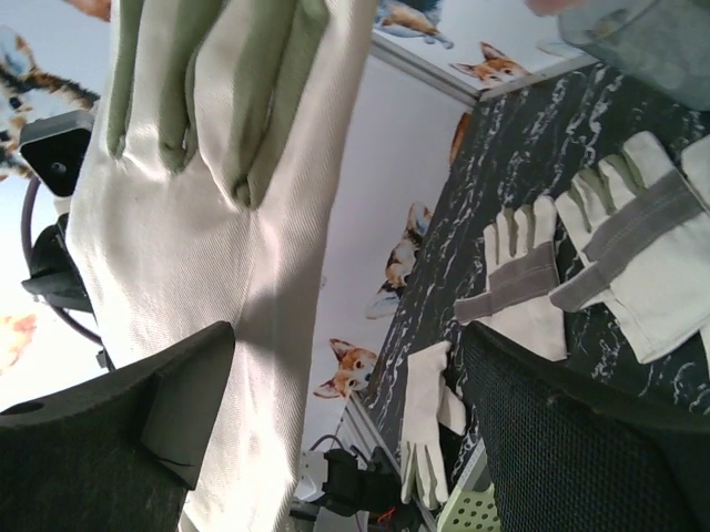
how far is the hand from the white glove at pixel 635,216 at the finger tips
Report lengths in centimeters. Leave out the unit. 43.4
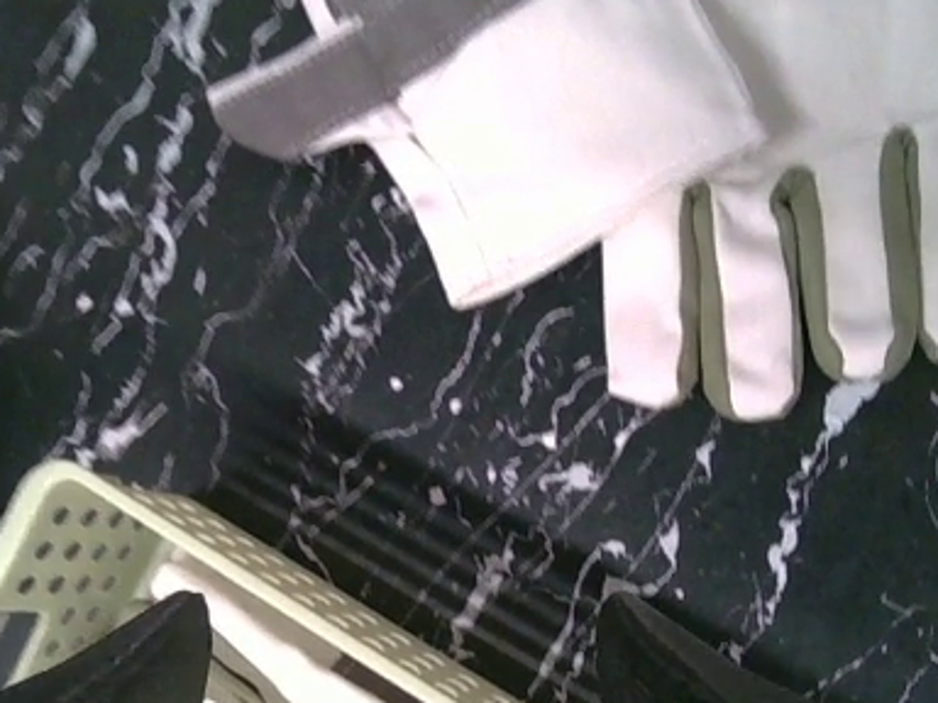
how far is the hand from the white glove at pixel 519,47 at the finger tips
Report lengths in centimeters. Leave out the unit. 28.1
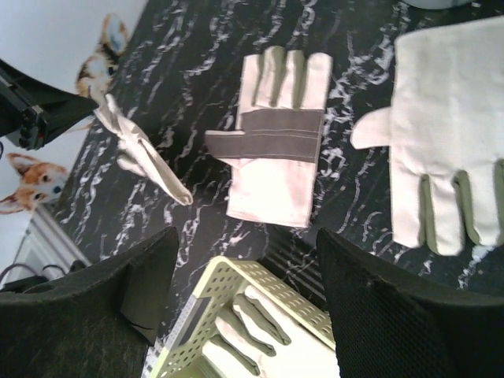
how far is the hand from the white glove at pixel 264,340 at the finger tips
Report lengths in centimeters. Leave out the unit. 28.7
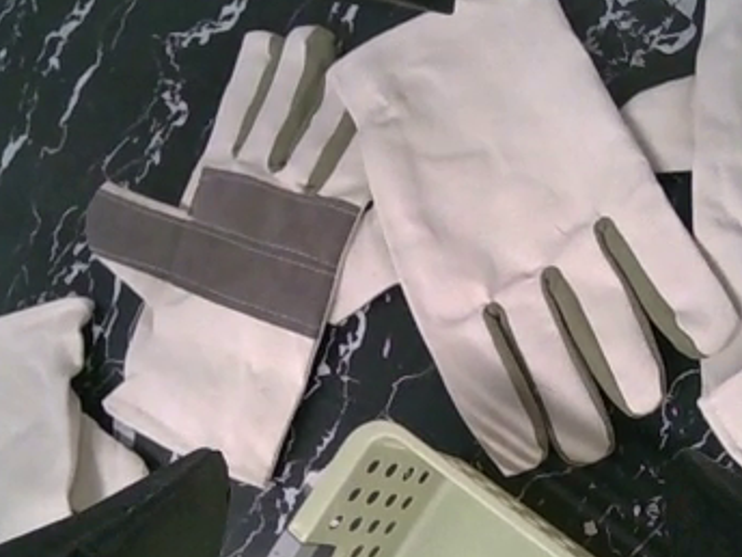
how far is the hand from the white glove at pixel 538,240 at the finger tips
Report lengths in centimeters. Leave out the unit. 28.6
